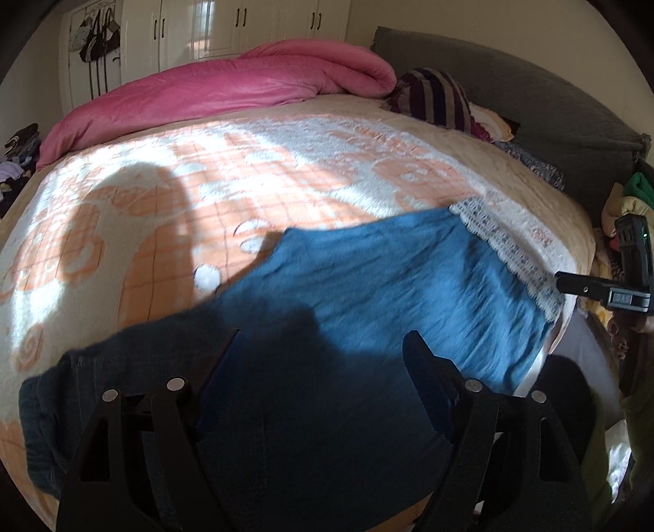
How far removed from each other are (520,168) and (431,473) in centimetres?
105.6

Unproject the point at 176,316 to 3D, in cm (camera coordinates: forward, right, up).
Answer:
(16.2, -11.1, -3.5)

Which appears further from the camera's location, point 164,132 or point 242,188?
point 164,132

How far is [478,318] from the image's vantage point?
0.199m

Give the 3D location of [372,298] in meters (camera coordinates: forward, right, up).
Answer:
(0.201, 0.039, -0.023)

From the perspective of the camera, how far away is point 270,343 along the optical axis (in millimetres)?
163

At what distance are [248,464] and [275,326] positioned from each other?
0.097 metres

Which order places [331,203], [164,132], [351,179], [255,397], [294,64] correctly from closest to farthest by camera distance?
[255,397] → [331,203] → [351,179] → [164,132] → [294,64]

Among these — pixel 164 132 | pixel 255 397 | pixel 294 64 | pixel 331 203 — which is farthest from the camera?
pixel 294 64

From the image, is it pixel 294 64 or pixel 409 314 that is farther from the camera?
pixel 294 64

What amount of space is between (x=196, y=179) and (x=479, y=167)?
66.2cm

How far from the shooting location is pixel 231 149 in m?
0.396

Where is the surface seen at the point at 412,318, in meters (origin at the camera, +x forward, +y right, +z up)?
(0.193, 0.071, -0.039)

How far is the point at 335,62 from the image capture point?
0.903m

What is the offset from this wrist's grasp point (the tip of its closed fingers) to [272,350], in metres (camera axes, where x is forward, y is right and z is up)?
(0.029, -0.035, -0.019)

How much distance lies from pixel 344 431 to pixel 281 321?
88mm

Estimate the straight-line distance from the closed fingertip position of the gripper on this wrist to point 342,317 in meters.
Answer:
0.057

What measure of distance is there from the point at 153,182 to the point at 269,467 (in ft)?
1.285

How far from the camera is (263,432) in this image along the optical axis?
0.124 m

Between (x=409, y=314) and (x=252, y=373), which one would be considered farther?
(x=409, y=314)

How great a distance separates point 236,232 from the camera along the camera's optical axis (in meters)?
0.251

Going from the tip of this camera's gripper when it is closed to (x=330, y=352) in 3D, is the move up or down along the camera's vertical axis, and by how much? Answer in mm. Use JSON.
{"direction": "down", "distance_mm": 22}

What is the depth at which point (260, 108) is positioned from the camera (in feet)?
2.200

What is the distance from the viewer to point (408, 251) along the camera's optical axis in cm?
24.8

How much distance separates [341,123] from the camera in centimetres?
57.7

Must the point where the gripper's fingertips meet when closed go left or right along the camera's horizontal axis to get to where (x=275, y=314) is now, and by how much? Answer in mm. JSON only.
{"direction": "left", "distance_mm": 36}

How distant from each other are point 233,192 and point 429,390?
30.7 centimetres
